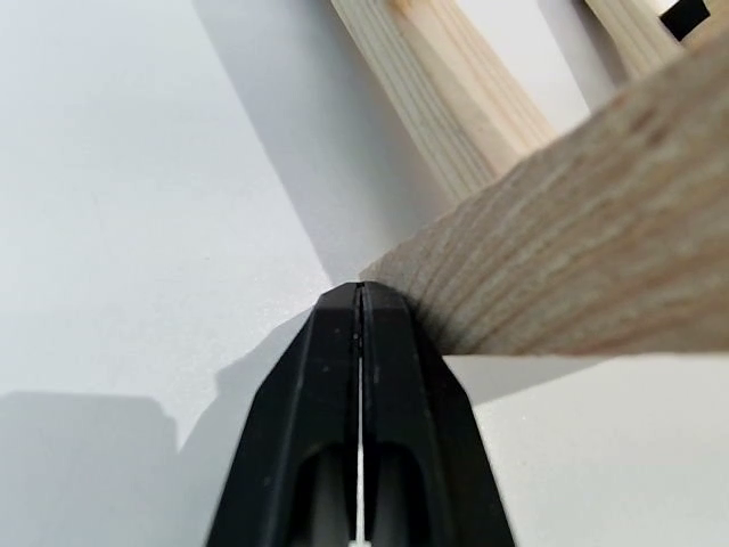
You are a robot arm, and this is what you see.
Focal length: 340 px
- range to point (672, 154) (millimeters): 42
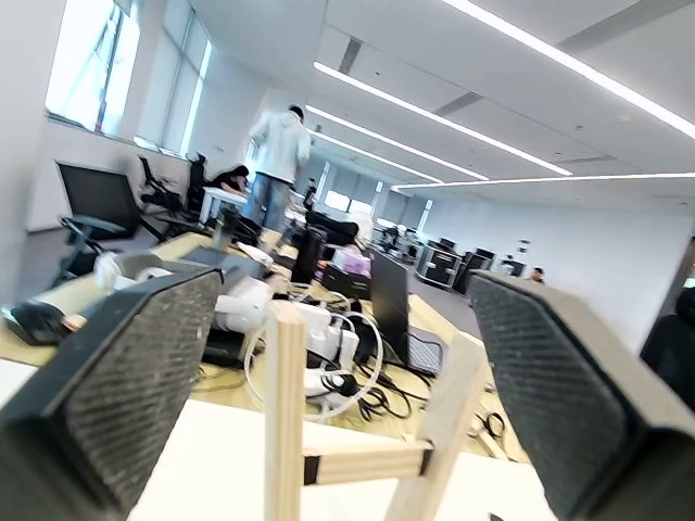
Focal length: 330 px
- range to point (422, 370) (millimeters): 793
